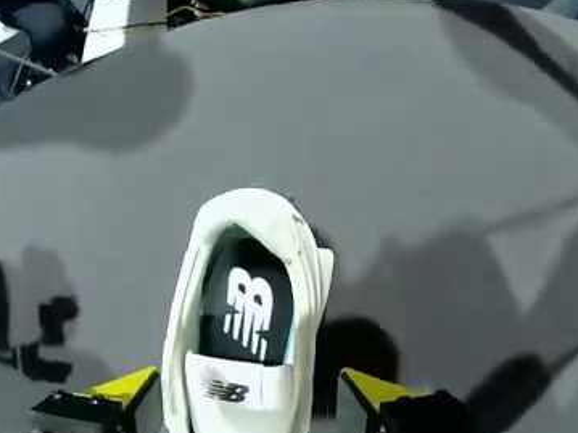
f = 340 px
> quick q: the spot at pixel <343, 253> under 20 inches from the cam?
yes
> Can you tell how far the spot at pixel <89, 313> is from the camera?
about 10.2 inches
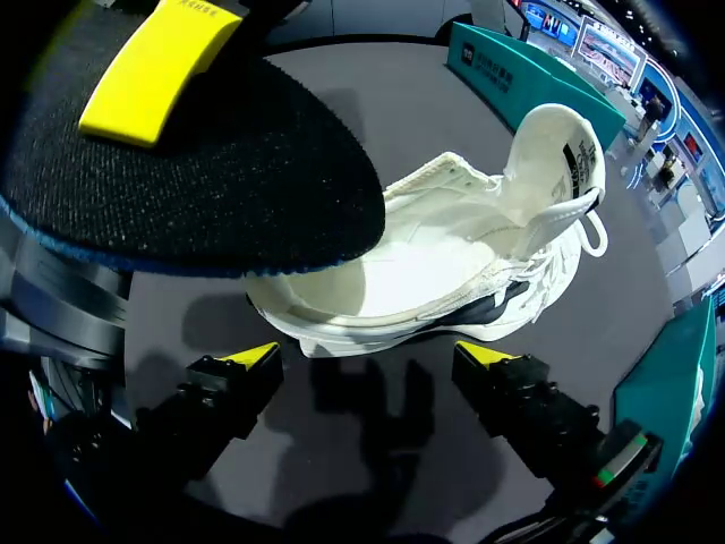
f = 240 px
> quick q: the spot at pixel <351, 368> under 12 inches from the cam?
yes
> Can you tell how far the spot at pixel <477, 425> is from the camera?
about 6.1 inches
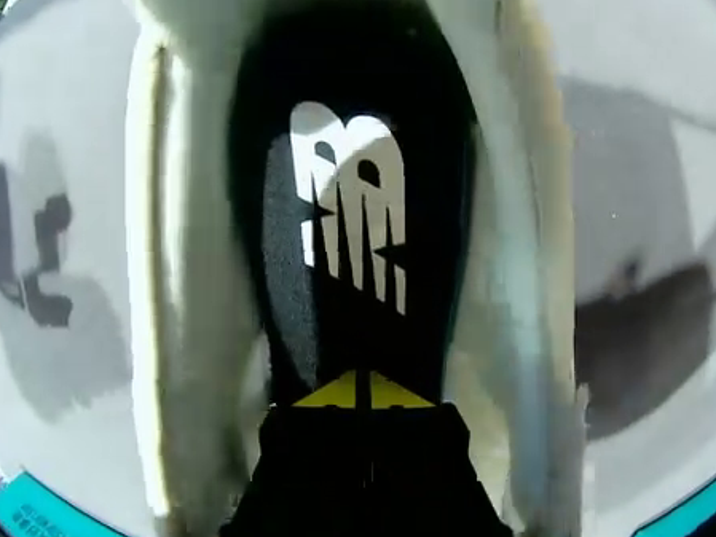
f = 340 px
> quick q: the spot at pixel <621, 376> under 3 inches from the cam?
no
> Can you tell how far the spot at pixel <597, 424> is from the camera?
about 5.5 inches
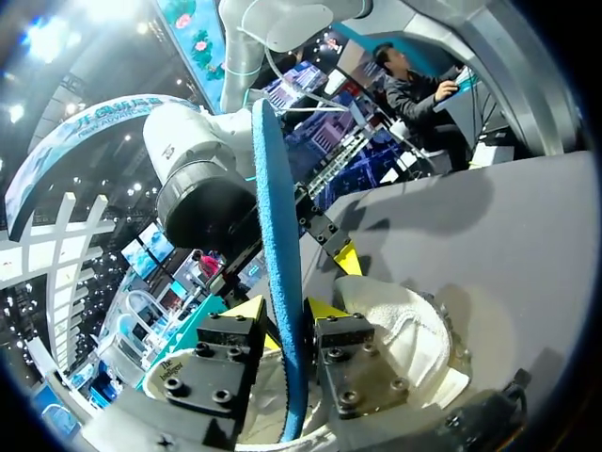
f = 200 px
> quick q: the spot at pixel <219, 68> under 300 inches from the cam?
yes
> Can you tell how far the spot at pixel <333, 322> is from the camera?
about 3.2 inches
